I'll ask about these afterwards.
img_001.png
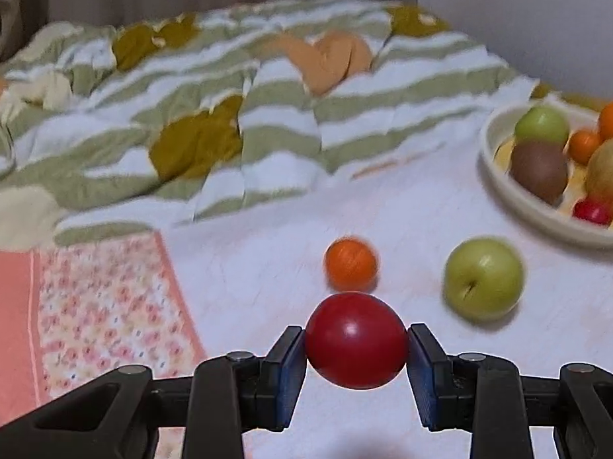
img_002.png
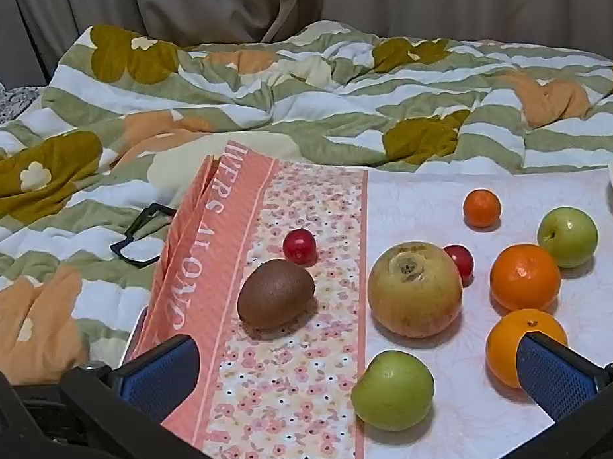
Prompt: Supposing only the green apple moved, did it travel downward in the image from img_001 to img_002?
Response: Yes

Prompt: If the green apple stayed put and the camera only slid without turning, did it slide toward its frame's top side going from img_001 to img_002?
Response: Yes

